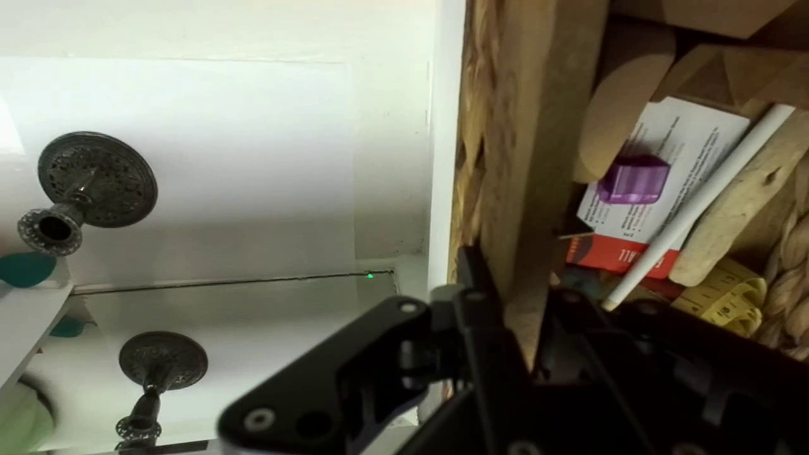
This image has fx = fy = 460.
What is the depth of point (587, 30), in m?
0.086
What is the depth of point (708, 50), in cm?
17.6
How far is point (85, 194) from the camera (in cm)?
38.5
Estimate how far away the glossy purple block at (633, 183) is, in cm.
21.5
